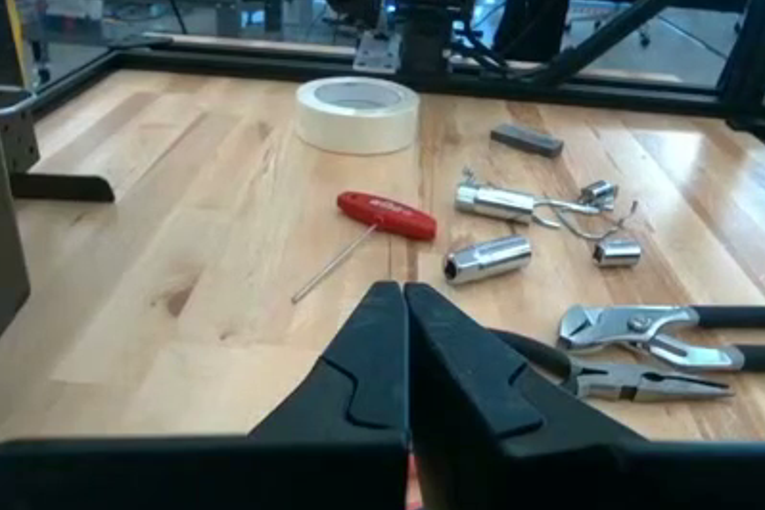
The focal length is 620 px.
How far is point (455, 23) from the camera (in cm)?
70.7
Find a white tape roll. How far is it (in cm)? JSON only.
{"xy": [355, 119], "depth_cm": 54.4}
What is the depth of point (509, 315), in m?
0.36
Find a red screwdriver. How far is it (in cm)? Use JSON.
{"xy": [384, 213], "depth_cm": 43.7}
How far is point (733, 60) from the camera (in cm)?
69.6
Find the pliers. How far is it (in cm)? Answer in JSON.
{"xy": [597, 326], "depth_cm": 33.8}
